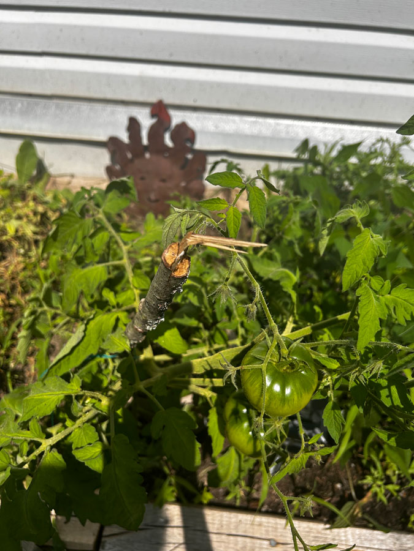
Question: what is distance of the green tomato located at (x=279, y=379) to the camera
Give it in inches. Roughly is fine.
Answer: About 18in from the camera.

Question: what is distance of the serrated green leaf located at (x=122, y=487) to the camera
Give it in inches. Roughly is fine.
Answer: About 20in from the camera.

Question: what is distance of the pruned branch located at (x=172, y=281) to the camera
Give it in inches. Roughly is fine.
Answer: About 18in from the camera.

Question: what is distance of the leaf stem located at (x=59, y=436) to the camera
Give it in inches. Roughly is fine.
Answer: About 21in from the camera.

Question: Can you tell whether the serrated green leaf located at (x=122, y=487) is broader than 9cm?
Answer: no

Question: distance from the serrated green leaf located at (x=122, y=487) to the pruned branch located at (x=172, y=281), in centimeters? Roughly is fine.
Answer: Roughly 21cm in a straight line.

